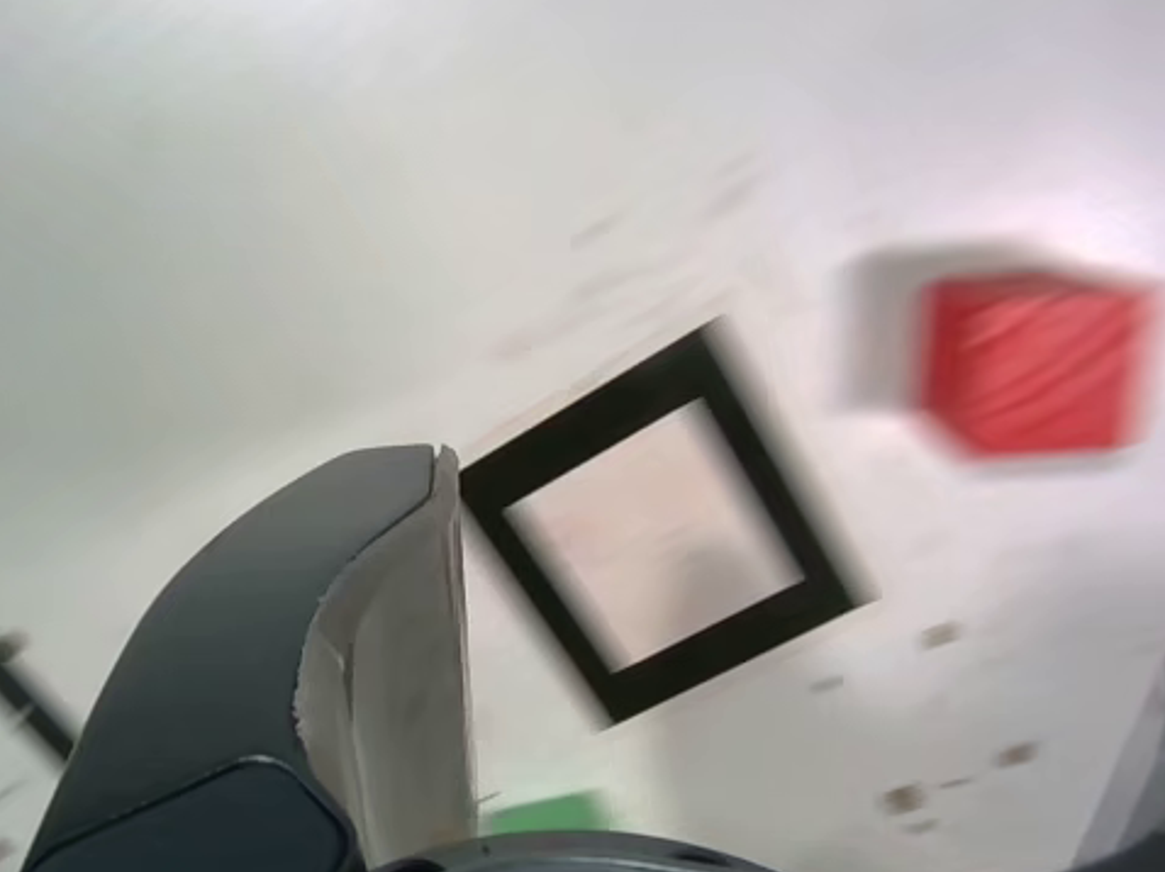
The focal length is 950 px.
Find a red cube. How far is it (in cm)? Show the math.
Position in the image: (1034, 356)
Endpoints: (1039, 274), (1039, 451)
Size in the image = 451 - 274 = 177 px
Physical size ~ 4.9 cm
Distance from the camera = focal length * physical size / size in the image = 950 * 4.9 / 177 = 26.3 cm
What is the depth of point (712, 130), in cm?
25.7
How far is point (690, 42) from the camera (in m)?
0.250
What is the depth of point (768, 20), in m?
0.246
